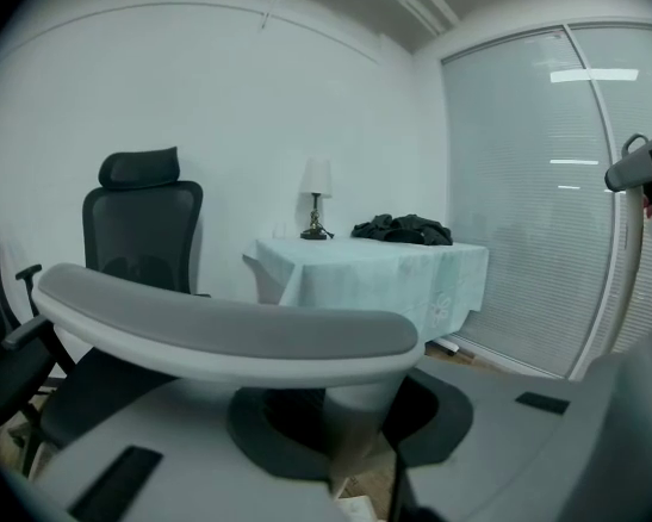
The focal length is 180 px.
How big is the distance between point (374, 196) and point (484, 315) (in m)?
1.115

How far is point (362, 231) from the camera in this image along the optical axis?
1005mm

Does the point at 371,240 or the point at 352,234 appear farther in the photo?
the point at 352,234

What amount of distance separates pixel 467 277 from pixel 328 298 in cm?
80.8

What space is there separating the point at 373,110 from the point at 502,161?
0.918 m

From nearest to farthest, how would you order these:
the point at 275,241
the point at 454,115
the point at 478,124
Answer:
the point at 275,241, the point at 478,124, the point at 454,115

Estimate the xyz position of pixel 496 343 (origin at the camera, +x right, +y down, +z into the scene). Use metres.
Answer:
(1.128, 0.573, 0.840)

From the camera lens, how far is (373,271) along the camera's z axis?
0.401 metres

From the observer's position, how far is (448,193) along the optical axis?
110.0 centimetres

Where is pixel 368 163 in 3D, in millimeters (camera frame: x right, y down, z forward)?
(264, -623, 1040)

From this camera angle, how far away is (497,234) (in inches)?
32.90

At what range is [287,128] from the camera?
787mm

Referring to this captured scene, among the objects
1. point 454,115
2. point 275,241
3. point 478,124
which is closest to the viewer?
point 275,241

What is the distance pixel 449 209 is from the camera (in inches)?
43.63

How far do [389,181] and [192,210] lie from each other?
1.147 m

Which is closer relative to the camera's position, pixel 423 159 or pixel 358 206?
pixel 358 206

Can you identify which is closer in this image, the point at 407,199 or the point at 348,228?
the point at 348,228

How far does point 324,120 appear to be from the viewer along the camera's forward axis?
2.820ft

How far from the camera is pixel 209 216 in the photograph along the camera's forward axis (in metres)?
0.729

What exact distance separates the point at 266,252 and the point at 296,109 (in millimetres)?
795

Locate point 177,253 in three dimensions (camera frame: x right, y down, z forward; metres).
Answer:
(-0.541, -0.026, 0.563)

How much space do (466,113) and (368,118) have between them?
0.752 m

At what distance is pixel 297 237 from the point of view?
35.49 inches
